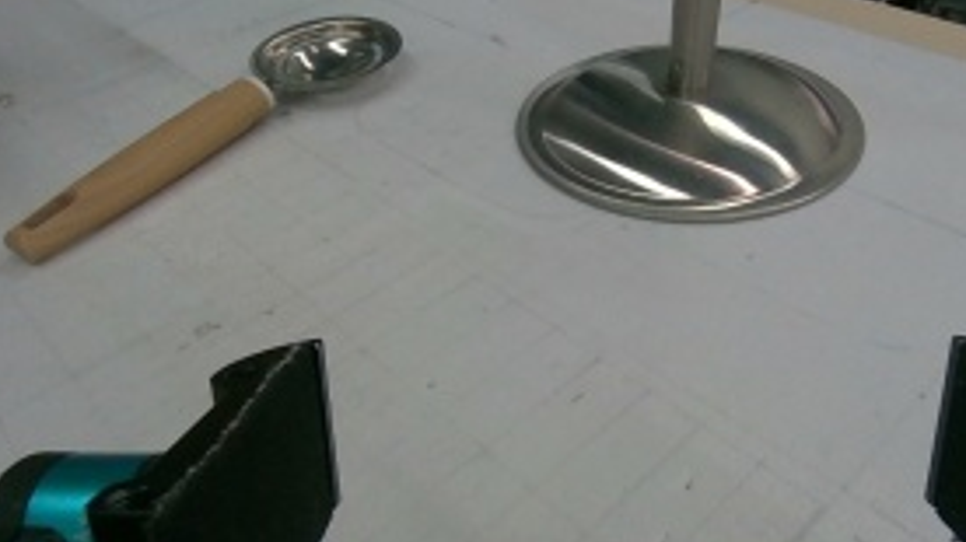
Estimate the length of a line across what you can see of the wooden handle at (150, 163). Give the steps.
True span ≈ 12.0 cm
Opposite edges: (20, 251), (264, 88)
Span in the image = sqrt((264 - 20)^2 + (251 - 88)^2) = 293 px
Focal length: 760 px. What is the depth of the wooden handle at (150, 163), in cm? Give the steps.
Depth = focal length * true span / span in the image = 760 * 12.0 / 293 = 31.1 cm
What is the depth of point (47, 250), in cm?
28.0
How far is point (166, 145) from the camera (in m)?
0.308
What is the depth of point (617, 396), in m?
0.222
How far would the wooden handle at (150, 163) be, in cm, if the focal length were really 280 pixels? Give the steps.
Depth = focal length * true span / span in the image = 280 * 12.0 / 293 = 11.5 cm
